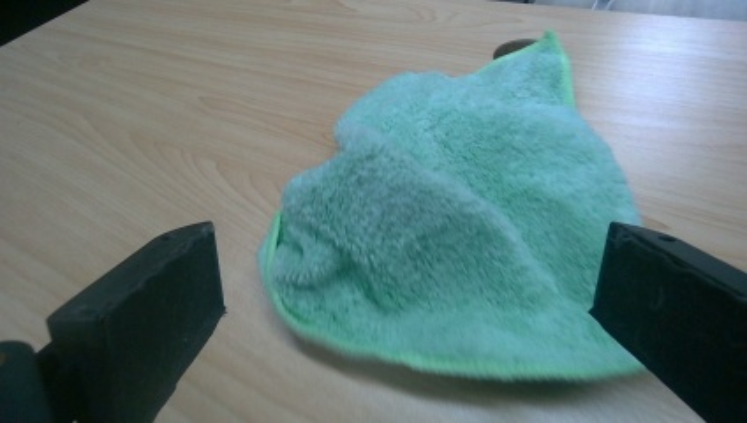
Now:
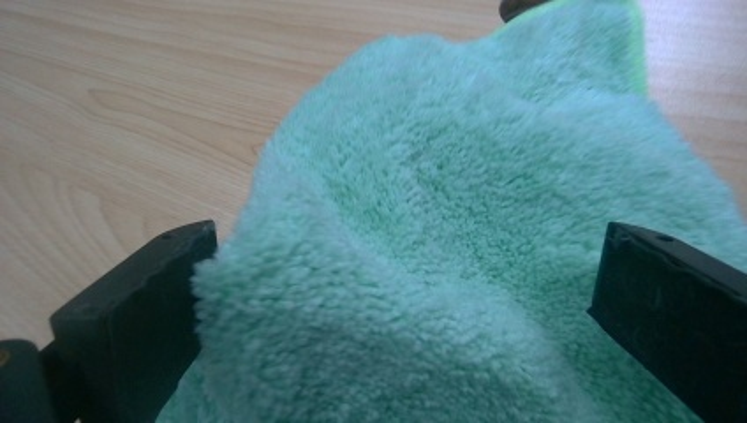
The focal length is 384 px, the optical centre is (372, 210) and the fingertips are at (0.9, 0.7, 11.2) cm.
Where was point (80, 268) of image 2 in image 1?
[207, 202]
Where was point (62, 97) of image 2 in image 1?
[180, 102]
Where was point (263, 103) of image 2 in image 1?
[328, 108]
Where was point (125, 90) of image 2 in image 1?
[227, 98]
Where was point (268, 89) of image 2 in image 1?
[331, 99]
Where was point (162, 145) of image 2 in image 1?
[258, 132]
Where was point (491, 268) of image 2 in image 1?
[478, 191]
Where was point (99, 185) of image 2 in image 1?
[214, 155]
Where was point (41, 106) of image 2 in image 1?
[165, 107]
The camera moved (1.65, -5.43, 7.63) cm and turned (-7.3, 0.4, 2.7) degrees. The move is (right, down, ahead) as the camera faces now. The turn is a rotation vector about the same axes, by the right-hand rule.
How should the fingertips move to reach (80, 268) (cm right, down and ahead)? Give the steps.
Same point in image 1: (207, 202)
Lens distortion: small
With the camera's turn undone = (207, 202) rotated by (7.3, -0.4, -2.7) degrees = (201, 161)
Disparity in x = 201 - 80 = 121 px
Pixels from centre = 201 - 372 = -171 px
Depth = (focal length · move right - pixels from centre · move ahead) / disparity = (384 · 1.65 - (-171) · 7.63) / 121 = (633.6 - (-1304.73)) / 121 = 1938.33 / 121 = 16.0 cm
Right of the camera = (x - centre x) · depth / focal length = (80 - 372) · 16.0 / 384 = -12.2 cm
Down from the camera = (y - centre y) · depth / focal length = (268 - 210) · 16.0 / 384 = 2.4 cm
From the fingertips = (right, down, depth) - fingertips = (-12.2, 2.4, 16.0) - (0.9, 0.7, 11.2) = (-13.1, 1.7, 4.8) cm
Would closing now pinch that exact spot? no
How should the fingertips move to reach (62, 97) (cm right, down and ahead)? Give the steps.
Same point in image 1: (180, 102)
Lens distortion: small
With the camera's turn undone = (180, 102) rotated by (7.3, -0.4, -2.7) degrees = (162, 56)
Disparity in x = 162 - 62 = 100 px
Pixels from centre = 162 - 372 = -210 px
Depth = (focal length · move right - pixels from centre · move ahead) / disparity = (384 · 1.65 - (-210) · 7.63) / 100 = (633.6 - (-1602.3)) / 100 = 2235.9 / 100 = 22.4 cm
Right of the camera ≈ -18.3 cm
Down from the camera ≈ -6.6 cm
From the fingertips = (right, down, depth) - fingertips = (-18.3, -6.6, 22.4) - (0.9, 0.7, 11.2) = (-19.2, -7.3, 11.2) cm
Would closing now pinch that exact spot? no
